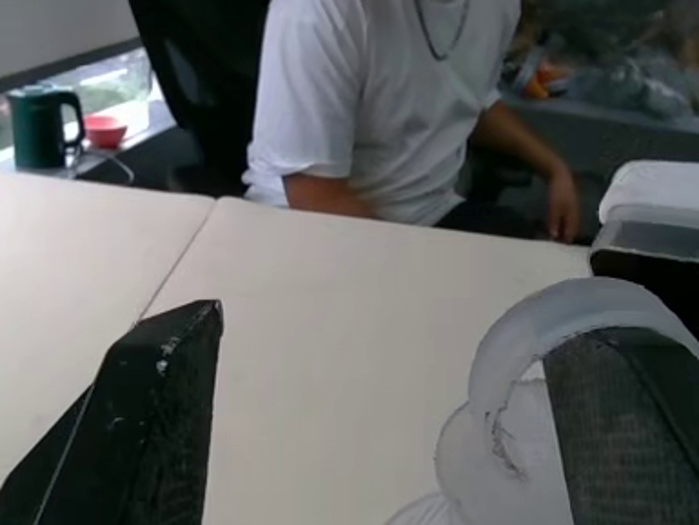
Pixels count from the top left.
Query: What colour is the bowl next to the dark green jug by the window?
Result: Red
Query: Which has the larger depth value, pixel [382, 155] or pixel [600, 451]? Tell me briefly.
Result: The more distant is pixel [382, 155].
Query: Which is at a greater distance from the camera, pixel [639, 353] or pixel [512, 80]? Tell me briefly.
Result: I think pixel [512, 80].
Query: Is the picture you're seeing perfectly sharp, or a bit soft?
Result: A bit soft
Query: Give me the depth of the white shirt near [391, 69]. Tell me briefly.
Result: About 959 millimeters from the camera.
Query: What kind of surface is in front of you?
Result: A pale, mostly empty tabletop
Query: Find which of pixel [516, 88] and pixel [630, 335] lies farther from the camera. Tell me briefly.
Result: It's pixel [516, 88].
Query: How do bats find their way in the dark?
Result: Many bats make high-pitched calls and listen for the echoes.
